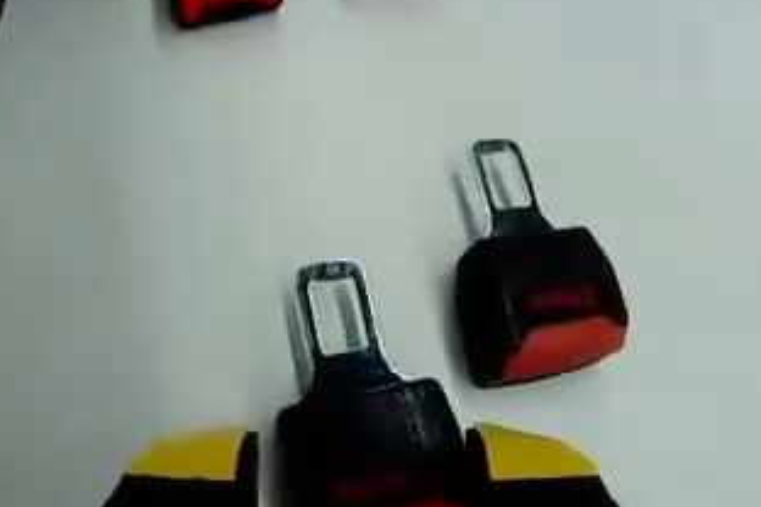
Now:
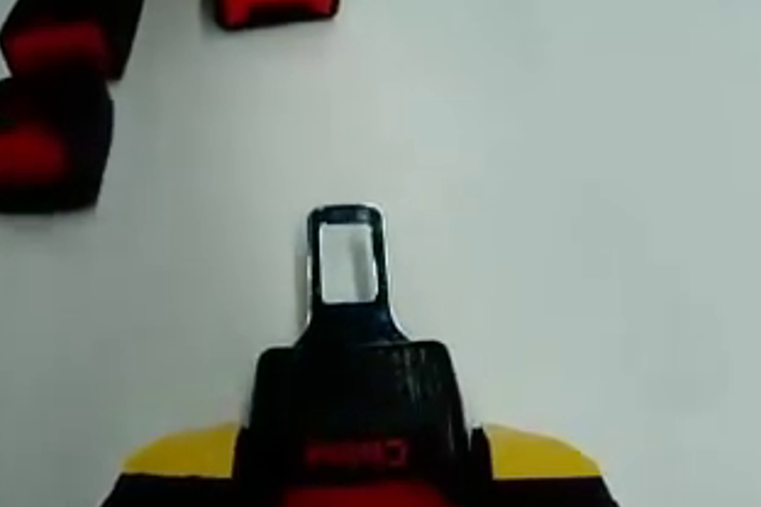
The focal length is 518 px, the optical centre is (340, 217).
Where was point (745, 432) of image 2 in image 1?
[735, 281]
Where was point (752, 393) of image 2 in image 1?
[735, 255]
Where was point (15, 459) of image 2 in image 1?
[206, 326]
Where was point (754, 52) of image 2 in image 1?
[711, 19]
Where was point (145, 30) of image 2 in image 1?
out of view
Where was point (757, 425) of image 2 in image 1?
[742, 277]
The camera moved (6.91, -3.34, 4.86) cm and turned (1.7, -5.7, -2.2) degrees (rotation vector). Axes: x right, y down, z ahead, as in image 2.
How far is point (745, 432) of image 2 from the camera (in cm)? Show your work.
In image 1: (735, 281)
Lens distortion: too large to triangulate
Estimated depth ≈ 13.5 cm
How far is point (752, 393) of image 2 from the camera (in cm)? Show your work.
In image 1: (735, 255)
Lens distortion: too large to triangulate
Estimated depth ≈ 14.2 cm
